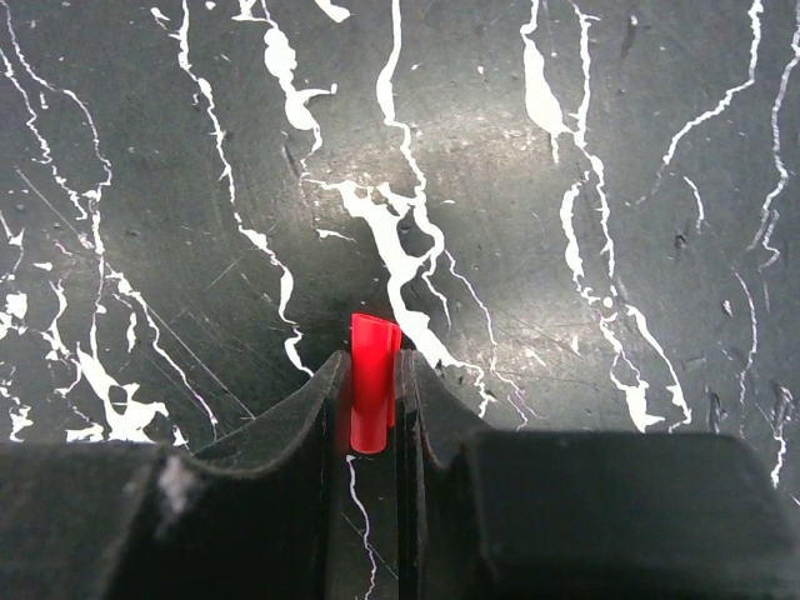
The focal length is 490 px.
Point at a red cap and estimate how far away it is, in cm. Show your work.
Position in the image: (373, 350)
Opposite edges: (374, 454), (376, 317)
Size in pixels = sqrt((376 - 374)**2 + (454 - 317)**2) = 137 px
Physical size ~ 4.2 cm
Depth = focal length * physical size / size in pixels = 490 * 4.2 / 137 = 15.0 cm
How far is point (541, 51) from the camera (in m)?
0.14
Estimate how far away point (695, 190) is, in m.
0.14
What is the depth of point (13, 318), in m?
0.15
